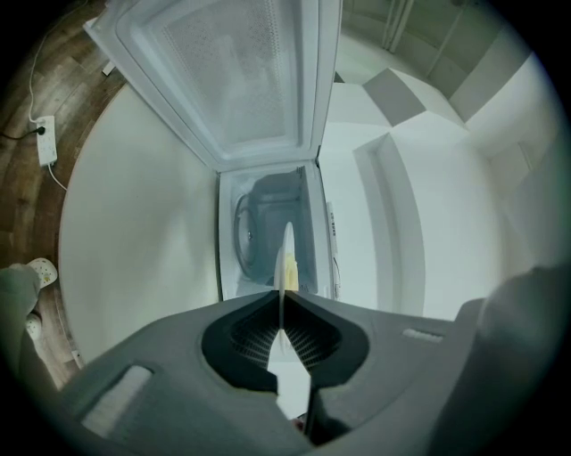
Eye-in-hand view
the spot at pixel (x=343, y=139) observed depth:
57.4 centimeters
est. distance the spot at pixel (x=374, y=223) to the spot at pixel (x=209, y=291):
71.7 centimeters
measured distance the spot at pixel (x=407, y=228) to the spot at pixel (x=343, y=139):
53.7 centimeters
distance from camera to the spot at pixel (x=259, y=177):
37.4 centimeters
